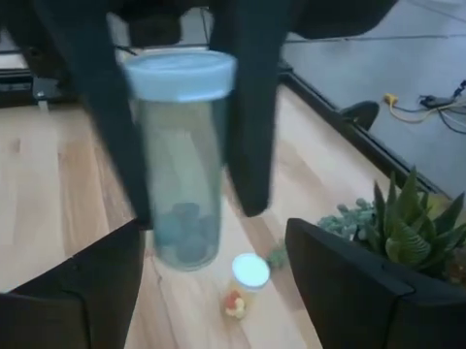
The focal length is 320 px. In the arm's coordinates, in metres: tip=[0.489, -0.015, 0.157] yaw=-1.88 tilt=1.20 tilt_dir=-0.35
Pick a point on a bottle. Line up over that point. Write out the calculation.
Bottle: at (180, 80)
Where the gripper would land: (216, 229)
Offset right in the image ≈ -0.017 m
Offset up in the image ≈ -0.005 m, after correcting for the viewing angle (in raw pixels, the point is above the landing spot)
Image right, in the arm's axes = (cos(yaw), sin(yaw)) = (cos(-1.88), sin(-1.88)) = (-0.304, -0.953)
Image up, in the arm's axes = (-sin(yaw), cos(yaw)) = (0.953, -0.304)
Move = offset right * image right + offset up * image up = -0.017 * (-0.304, -0.953) + (-0.005) * (0.953, -0.304) = (0.000, 0.018) m
Target = tip + move = (0.489, -0.015) + (0.000, 0.018) = (0.489, 0.003) m
Length of the move = sqrt(0.000^2 + 0.018^2) = 0.018 m
Lined up already (within 0.02 m)? 0.018 < 0.02, so yes
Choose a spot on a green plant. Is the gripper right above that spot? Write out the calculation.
Green plant: at (413, 237)
Where the gripper would land: (216, 229)
Offset right in the image ≈ 0.146 m
Offset up in the image ≈ 0.056 m, after correcting for the viewing angle (in raw pixels, the point is below the landing spot)
Image right, in the arm's axes = (cos(yaw), sin(yaw)) = (cos(-1.88), sin(-1.88)) = (-0.304, -0.953)
Image up, in the arm's axes = (-sin(yaw), cos(yaw)) = (0.953, -0.304)
Move = offset right * image right + offset up * image up = 0.146 * (-0.304, -0.953) + 0.056 * (0.953, -0.304) = (0.009, -0.156) m
Target = tip + move = (0.489, -0.015) + (0.009, -0.156) = (0.498, -0.171) m
Length of the move = sqrt(0.009^2 + (-0.156)^2) = 0.156 m
Lined up (within 0.02 m)? 0.156 >= 0.02, so no
